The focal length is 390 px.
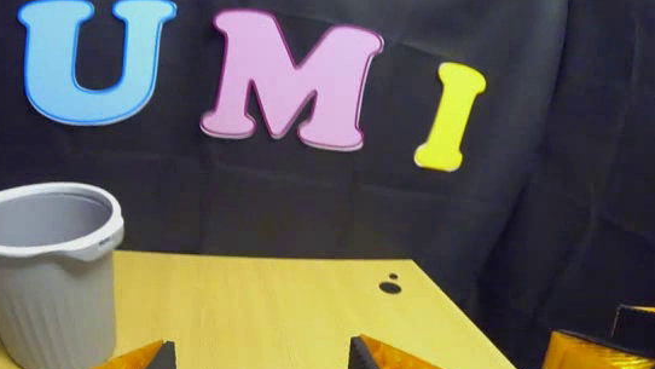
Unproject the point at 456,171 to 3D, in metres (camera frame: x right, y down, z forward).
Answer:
(0.229, -0.029, 0.658)

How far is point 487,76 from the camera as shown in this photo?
1.980 feet

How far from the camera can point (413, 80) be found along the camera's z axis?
0.57 meters

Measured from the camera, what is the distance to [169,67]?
458 mm

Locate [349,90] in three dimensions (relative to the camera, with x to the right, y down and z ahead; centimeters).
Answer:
(3.5, -15.3, 54.1)

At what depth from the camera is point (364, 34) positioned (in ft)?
1.68

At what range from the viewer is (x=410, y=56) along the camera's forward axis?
550mm

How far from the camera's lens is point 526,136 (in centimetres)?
67.5

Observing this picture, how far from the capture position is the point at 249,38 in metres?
0.47

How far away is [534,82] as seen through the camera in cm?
63.2

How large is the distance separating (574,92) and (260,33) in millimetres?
622

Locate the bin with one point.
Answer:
(46, 275)
